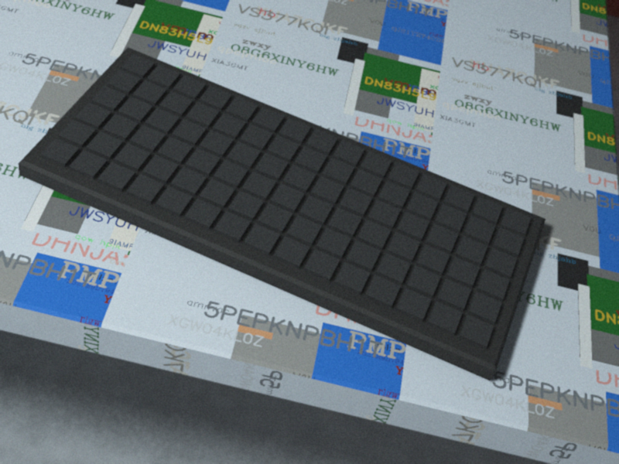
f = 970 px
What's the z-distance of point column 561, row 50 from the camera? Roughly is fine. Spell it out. thirty inches
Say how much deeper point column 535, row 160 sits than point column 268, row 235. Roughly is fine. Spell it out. four inches
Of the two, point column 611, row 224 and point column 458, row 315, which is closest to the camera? point column 458, row 315
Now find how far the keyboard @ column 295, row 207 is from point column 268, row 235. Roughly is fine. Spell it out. one inch
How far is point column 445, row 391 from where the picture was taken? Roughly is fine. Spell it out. twenty-one inches
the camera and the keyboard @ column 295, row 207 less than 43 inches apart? yes
